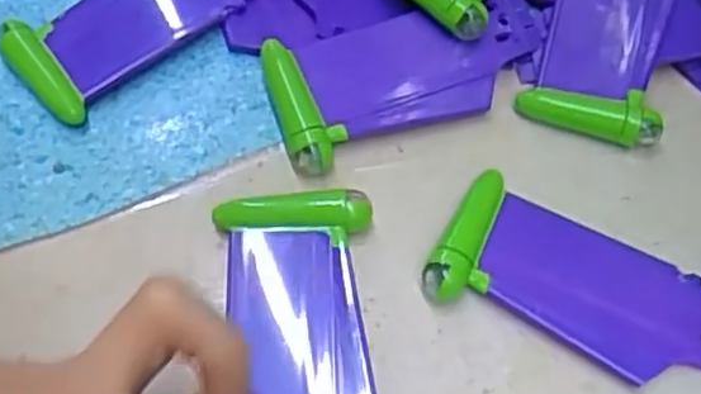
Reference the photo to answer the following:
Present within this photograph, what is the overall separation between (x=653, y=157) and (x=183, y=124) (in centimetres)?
14.8

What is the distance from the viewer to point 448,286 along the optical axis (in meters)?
0.227

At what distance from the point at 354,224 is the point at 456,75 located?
0.061 meters

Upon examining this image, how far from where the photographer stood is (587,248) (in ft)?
0.778

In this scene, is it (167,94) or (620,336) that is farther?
(167,94)

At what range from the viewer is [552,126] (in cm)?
26.2

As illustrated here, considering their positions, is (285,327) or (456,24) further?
(456,24)

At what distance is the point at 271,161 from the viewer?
0.253 metres

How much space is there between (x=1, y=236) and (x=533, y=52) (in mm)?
174

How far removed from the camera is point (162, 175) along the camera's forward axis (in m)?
0.248

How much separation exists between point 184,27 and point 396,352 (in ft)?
0.423

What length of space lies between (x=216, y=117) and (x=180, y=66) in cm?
2.4

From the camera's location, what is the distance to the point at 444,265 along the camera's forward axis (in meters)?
0.226

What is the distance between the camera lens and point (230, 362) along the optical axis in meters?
0.177

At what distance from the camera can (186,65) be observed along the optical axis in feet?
0.883

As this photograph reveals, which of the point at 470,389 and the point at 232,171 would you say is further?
the point at 232,171

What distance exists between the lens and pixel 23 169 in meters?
0.247

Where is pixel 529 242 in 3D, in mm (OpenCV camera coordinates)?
(51, 13, 235)

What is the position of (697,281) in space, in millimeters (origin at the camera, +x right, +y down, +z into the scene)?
(98, 24, 233)

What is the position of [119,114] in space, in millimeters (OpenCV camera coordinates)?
(-72, -26, 259)

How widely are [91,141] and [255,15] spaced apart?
6.7 centimetres
